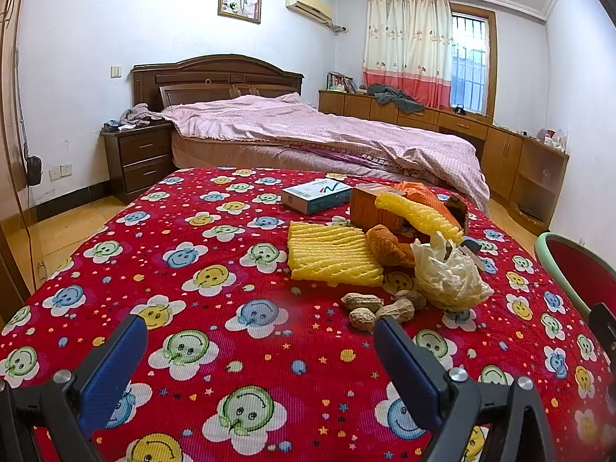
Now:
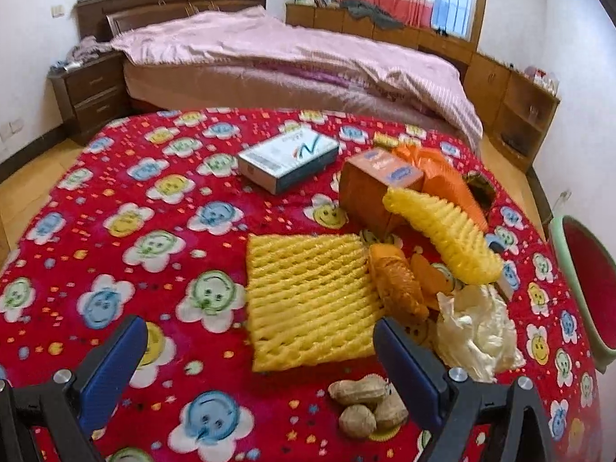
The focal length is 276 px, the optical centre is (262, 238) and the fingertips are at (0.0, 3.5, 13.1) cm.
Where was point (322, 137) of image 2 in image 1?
[341, 183]
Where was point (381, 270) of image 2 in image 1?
[372, 234]
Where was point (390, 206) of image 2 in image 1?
[379, 204]
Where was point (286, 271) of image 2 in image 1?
[313, 239]
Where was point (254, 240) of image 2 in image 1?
[292, 224]
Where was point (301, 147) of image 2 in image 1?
[325, 188]
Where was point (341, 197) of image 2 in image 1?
[352, 216]
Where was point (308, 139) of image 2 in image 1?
[330, 184]
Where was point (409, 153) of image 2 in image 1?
[398, 186]
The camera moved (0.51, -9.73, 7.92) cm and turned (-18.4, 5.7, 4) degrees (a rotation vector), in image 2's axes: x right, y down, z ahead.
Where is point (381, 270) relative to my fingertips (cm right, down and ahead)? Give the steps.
Same point in image 1: (372, 234)
Lens distortion: small
Without the rotation = (372, 234) rotated by (18.4, -5.7, -4) degrees = (343, 136)
Parallax in y = 136 - 270 = -134 px
Pixels from centre = 136 - 238 = -102 px
Depth = (focal length * move down - pixels from centre * move ahead) / parallax = (276 * (-9.73) - (-102) * 7.92) / (-134) = (-2685.48 - (-807.84)) / (-134) = -1877.64 / (-134) = 14.0 cm
Right of the camera ≈ 6.5 cm
Down from the camera ≈ 1.7 cm
Offset = (right, down, depth) - fingertips = (6.5, 1.7, 14.0) - (0.0, 3.5, 13.1) = (6.5, -1.8, 0.9) cm
Between the fingers? no
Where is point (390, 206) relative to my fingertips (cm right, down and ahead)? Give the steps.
Same point in image 1: (379, 204)
Lens distortion: small
Without the rotation = (379, 204) rotated by (18.4, -5.7, -4) degrees = (352, 102)
Parallax in y = 102 - 206 = -104 px
Pixels from centre = 102 - 238 = -136 px
Depth = (focal length * move down - pixels from centre * move ahead) / parallax = (276 * (-9.73) - (-136) * 7.92) / (-104) = (-2685.48 - (-1077.12)) / (-104) = -1608.36 / (-104) = 15.5 cm
Right of the camera ≈ 7.8 cm
Down from the camera ≈ -2.0 cm
Offset = (right, down, depth) - fingertips = (7.8, -2.0, 15.5) - (0.0, 3.5, 13.1) = (7.8, -5.5, 2.4) cm
Between the fingers? no
